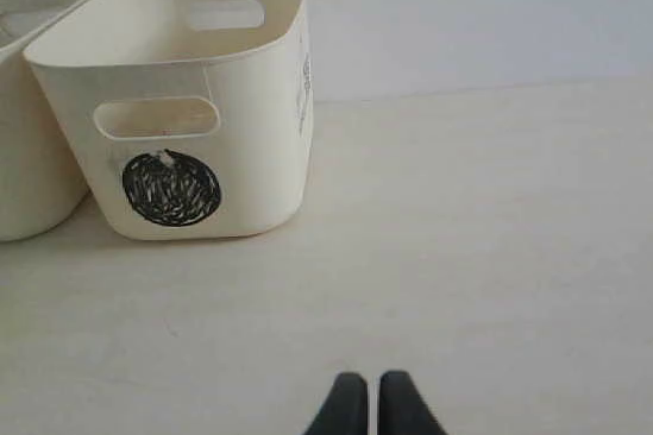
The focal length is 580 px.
Operator: How far would the fingers have to move in a straight line to touch the circle bin located at (181, 95)?
A. 31.0 centimetres
B. 63.2 centimetres
C. 128.8 centimetres
Robot: A.
